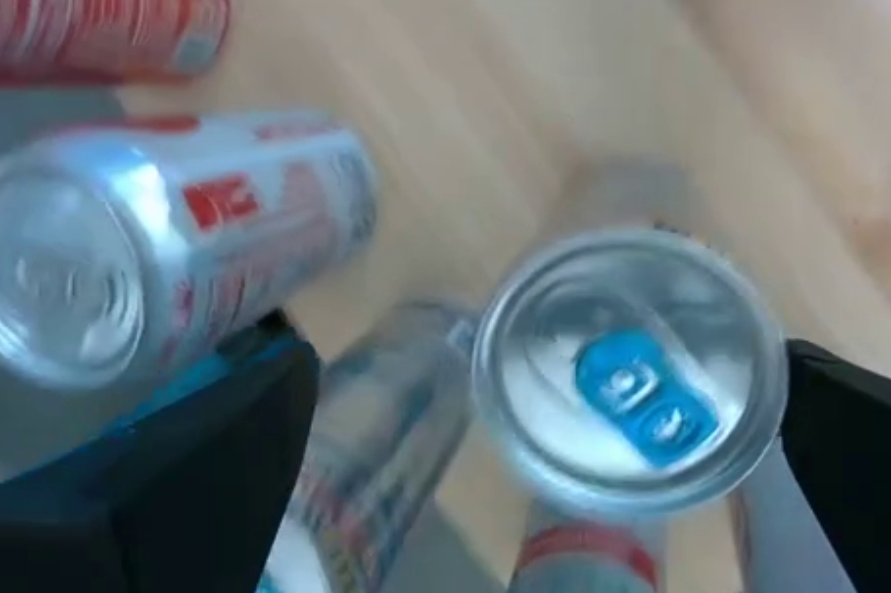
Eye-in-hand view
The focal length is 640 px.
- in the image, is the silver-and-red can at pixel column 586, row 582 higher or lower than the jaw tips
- lower
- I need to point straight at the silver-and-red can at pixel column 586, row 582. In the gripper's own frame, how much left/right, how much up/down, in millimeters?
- 21 millimeters right; 112 millimeters down
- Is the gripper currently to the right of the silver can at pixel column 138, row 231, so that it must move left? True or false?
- true
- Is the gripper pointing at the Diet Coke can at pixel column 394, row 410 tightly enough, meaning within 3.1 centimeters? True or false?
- false
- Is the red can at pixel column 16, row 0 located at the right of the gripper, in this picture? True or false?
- false
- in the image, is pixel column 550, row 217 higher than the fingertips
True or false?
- true
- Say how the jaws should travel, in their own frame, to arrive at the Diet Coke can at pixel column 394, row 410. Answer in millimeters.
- 38 millimeters left; 46 millimeters down; 63 millimeters forward
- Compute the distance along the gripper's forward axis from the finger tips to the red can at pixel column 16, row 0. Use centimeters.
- approx. 7.7 centimeters
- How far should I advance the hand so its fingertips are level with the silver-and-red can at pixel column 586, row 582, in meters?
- approx. 0.062 meters
